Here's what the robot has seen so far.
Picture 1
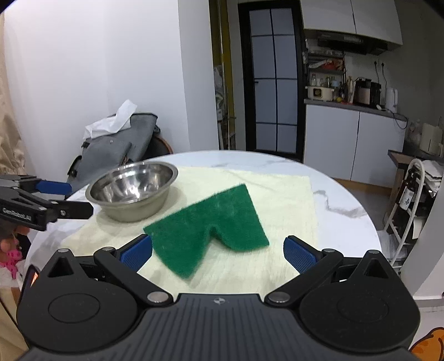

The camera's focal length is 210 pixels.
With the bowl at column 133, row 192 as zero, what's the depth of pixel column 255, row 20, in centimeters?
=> 134.4 cm
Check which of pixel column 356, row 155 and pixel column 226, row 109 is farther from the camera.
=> pixel column 226, row 109
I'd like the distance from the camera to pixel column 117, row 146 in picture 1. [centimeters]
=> 64.4 cm
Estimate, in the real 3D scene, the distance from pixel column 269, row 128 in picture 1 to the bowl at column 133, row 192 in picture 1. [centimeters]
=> 217.0 cm
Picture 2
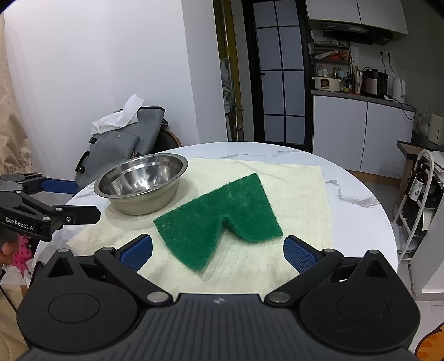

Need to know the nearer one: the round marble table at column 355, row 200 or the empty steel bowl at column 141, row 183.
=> the round marble table
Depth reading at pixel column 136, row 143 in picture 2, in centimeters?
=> 64.9 cm
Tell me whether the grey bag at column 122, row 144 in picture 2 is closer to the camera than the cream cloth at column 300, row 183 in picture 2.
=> nope
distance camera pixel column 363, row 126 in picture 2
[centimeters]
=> 136.5 cm
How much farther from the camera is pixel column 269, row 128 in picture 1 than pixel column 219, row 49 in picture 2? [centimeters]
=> 51.9 cm
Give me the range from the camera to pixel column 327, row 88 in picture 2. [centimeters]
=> 140.2 cm
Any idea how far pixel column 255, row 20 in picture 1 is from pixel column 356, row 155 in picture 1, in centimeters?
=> 177.5 cm
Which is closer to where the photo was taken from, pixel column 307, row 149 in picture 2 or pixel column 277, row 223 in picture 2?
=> pixel column 277, row 223 in picture 2
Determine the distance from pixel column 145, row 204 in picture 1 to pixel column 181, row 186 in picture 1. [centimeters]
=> 12.9 cm
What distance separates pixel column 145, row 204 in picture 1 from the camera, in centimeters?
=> 26.0 cm
